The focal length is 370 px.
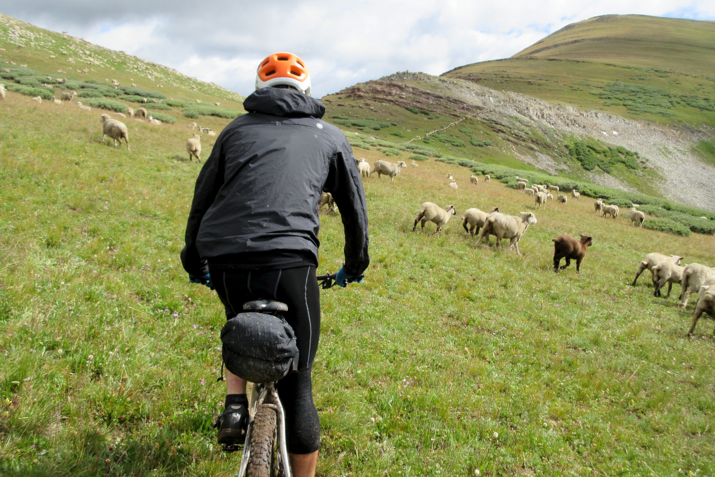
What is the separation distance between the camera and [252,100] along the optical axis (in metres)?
2.35

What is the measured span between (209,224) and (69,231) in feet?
21.5

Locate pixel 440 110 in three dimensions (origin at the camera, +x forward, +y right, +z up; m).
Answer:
(79.75, 17.93, 27.64)

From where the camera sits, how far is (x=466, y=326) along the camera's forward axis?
25.7 feet

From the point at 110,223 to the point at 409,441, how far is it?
7.57m

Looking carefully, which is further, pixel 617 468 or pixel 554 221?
pixel 554 221

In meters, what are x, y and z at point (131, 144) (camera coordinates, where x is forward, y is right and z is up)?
(17.53, -10.74, 4.46)

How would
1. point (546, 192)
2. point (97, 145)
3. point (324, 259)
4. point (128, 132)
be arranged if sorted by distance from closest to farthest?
point (324, 259) → point (97, 145) → point (128, 132) → point (546, 192)

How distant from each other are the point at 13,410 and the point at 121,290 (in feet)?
9.15

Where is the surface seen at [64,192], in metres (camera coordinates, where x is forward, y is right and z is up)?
(9.07, -7.19, 1.14)

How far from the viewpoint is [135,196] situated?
34.4 ft

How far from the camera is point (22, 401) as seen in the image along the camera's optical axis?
2.76 m

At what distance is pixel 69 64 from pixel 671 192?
101m

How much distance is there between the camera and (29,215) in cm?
703

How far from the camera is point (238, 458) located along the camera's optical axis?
300 cm

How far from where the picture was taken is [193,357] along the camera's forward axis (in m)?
4.25

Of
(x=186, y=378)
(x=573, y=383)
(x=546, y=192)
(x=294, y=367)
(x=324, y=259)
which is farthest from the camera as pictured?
(x=546, y=192)

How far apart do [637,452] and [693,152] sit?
102 metres

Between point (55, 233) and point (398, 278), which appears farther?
point (398, 278)

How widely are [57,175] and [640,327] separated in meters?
15.8

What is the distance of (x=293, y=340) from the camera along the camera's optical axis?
1950 mm

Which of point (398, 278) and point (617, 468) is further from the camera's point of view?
point (398, 278)

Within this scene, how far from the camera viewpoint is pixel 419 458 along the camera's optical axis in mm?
3727
